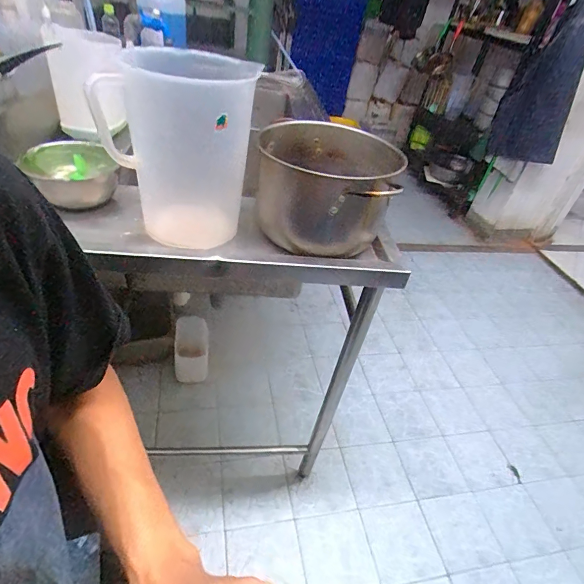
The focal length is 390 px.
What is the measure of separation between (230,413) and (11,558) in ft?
3.99

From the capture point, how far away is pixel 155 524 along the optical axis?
0.32 m

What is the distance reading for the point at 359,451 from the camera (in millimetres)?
1311

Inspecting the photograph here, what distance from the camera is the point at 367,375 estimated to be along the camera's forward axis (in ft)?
5.09

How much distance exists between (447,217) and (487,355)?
120.0cm

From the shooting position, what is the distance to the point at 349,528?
1.13m

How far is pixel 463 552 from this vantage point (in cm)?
112.3

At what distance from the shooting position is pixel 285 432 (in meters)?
1.35

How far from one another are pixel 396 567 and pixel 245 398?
27.27 inches

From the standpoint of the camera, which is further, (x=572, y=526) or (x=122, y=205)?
(x=572, y=526)

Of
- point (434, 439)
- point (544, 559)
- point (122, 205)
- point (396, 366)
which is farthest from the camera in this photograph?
point (396, 366)

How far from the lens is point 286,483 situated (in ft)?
3.93

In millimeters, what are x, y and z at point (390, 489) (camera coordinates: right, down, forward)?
(313, 625, 1228)

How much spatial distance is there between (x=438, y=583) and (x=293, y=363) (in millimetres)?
828

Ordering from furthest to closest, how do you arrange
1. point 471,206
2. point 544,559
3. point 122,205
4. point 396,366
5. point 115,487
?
1. point 471,206
2. point 396,366
3. point 544,559
4. point 122,205
5. point 115,487

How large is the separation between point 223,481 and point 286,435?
261mm

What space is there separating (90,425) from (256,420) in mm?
1070

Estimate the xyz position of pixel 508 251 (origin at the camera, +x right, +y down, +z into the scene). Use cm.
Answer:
(138.1, -26.0, 247.0)

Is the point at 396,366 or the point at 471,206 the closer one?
the point at 396,366

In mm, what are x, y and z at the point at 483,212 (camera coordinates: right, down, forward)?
(1199, -499, 2433)

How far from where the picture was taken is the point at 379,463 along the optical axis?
1283 mm

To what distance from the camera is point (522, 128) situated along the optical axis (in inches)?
74.42

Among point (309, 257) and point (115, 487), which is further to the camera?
point (309, 257)
